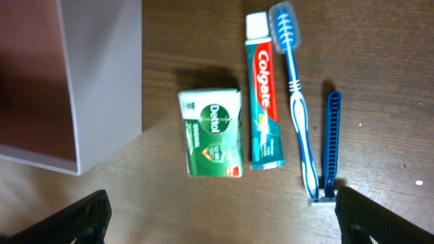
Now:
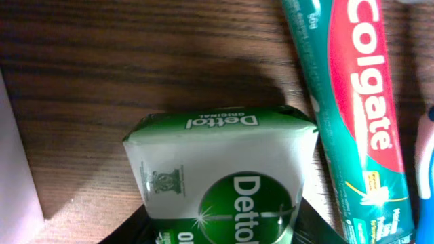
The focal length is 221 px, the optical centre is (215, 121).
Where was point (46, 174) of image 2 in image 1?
[146, 110]
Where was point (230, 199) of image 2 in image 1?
[209, 113]
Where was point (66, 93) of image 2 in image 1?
[161, 77]
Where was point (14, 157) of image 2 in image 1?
[139, 100]
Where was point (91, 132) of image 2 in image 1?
[167, 93]
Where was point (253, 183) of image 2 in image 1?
[216, 107]
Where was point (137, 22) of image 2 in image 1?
[190, 54]
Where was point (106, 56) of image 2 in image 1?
[178, 65]
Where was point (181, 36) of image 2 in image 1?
[205, 59]
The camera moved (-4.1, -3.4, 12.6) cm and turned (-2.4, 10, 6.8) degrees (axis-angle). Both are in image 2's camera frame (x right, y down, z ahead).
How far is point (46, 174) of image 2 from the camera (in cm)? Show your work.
In image 1: (146, 110)
Lens distortion: small
With the camera's turn undone = (146, 110) rotated by (2.4, -10, -6.8) degrees = (99, 111)
Parallax in y = 111 − 174 = -63 px
Pixels from centre = 111 − 121 = -10 px
Depth = (focal length × move down − pixels from centre × move ahead) ÷ parallax = (221 × (-3.4) − (-10) × 12.6) ÷ (-63) = (-751.4 − (-126)) ÷ (-63) = -625.4 ÷ (-63) = 9.9 cm
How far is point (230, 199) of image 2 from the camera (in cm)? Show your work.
In image 1: (209, 113)
Lens distortion: small
With the camera's turn undone = (209, 113) rotated by (2.4, -10, -6.8) degrees = (168, 107)
Parallax in y = 107 − 199 = -92 px
Pixels from centre = 107 − 121 = -14 px
Depth = (focal length × move down − pixels from centre × move ahead) ÷ parallax = (221 × (-3.4) − (-14) × 12.6) ÷ (-92) = (-751.4 − (-176.4)) ÷ (-92) = -575 ÷ (-92) = 6.2 cm
